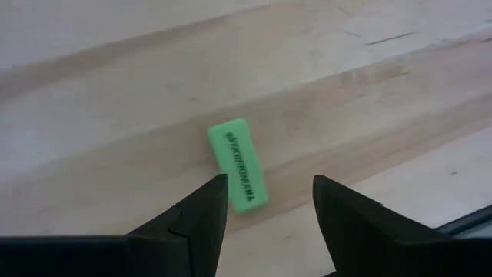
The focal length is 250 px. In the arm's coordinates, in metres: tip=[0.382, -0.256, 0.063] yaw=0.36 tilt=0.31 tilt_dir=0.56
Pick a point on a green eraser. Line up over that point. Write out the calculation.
Green eraser: pixel (239, 165)
Where the gripper would land: (246, 156)
Error right in the image ≈ -0.004 m
Error up in the image ≈ -0.005 m
Image right, in the arm's axes = (cos(yaw), sin(yaw)) = (cos(0.36), sin(0.36)) = (0.936, 0.352)
Image up, in the arm's axes = (-sin(yaw), cos(yaw)) = (-0.352, 0.936)
Move = error right * image right + error up * image up = -0.004 * (0.936, 0.352) + (-0.005) * (-0.352, 0.936) = (-0.002, -0.006) m
New position = tip + move = (0.382, -0.256) + (-0.002, -0.006) = (0.380, -0.262) m
Distance to move = sqrt((-0.002)^2 + (-0.006)^2) = 0.006 m
Already lined up (within 0.02 m)? 0.006 < 0.02, so yes
